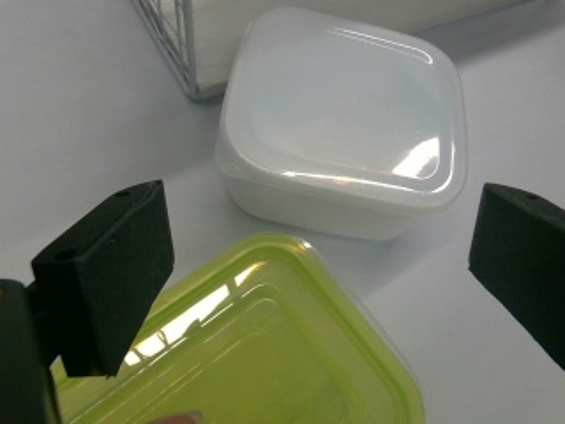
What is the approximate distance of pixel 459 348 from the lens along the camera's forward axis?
21.4 centimetres

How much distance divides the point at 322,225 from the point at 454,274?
92 mm

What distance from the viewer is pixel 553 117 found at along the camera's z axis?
12.09 inches

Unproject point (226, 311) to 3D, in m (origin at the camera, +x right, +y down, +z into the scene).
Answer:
(-0.029, 0.052, 0.202)

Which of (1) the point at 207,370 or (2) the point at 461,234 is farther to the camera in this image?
(2) the point at 461,234

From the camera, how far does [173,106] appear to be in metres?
0.25

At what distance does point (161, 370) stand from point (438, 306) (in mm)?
156

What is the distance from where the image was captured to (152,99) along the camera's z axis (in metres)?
0.25

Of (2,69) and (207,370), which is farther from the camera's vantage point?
(2,69)

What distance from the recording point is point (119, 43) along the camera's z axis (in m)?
0.26

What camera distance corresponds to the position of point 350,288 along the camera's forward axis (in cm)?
21.8

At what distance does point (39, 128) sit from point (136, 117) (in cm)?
5.4

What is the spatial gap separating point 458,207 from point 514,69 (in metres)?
0.16

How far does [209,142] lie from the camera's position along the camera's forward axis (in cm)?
24.3

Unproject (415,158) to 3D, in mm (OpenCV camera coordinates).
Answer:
(65, -26, 184)

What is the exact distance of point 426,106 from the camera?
19.8cm
